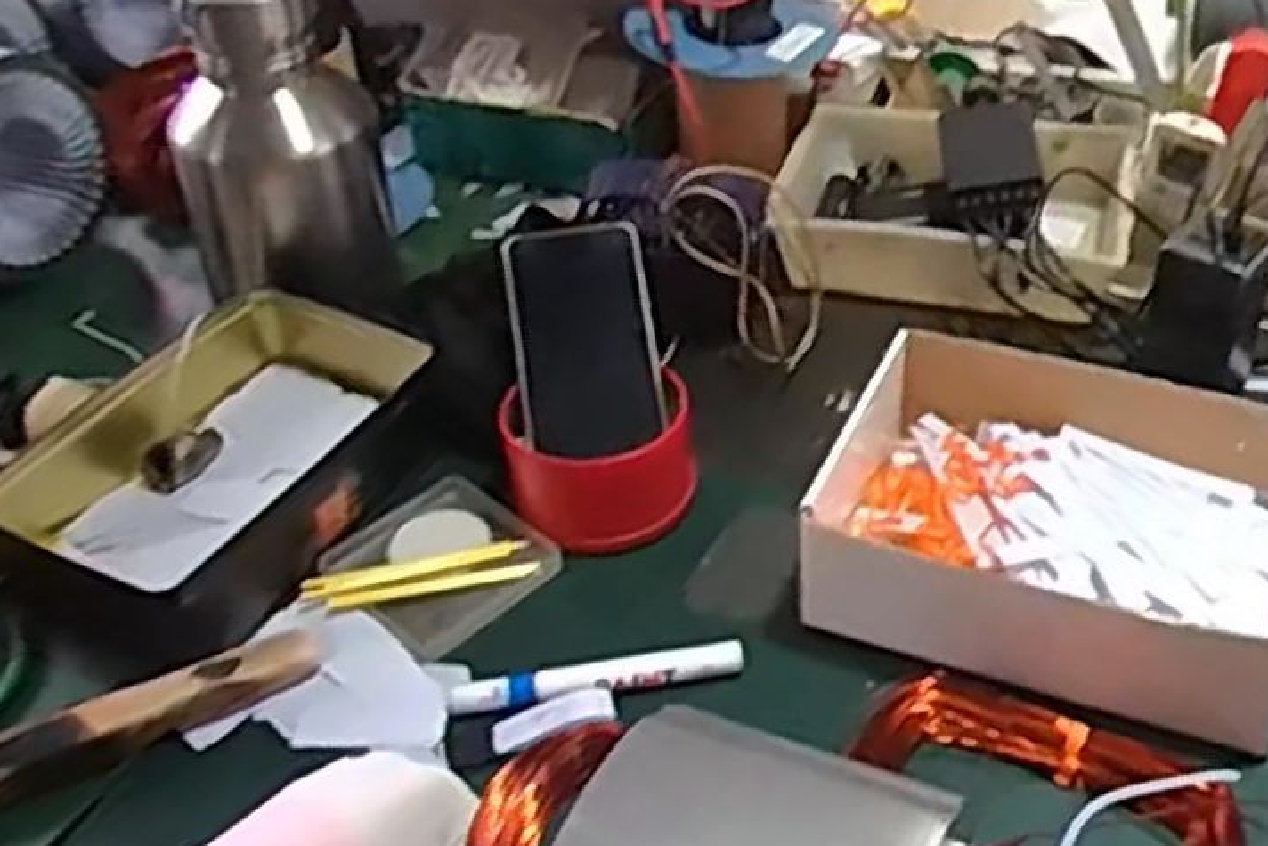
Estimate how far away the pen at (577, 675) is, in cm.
67.1
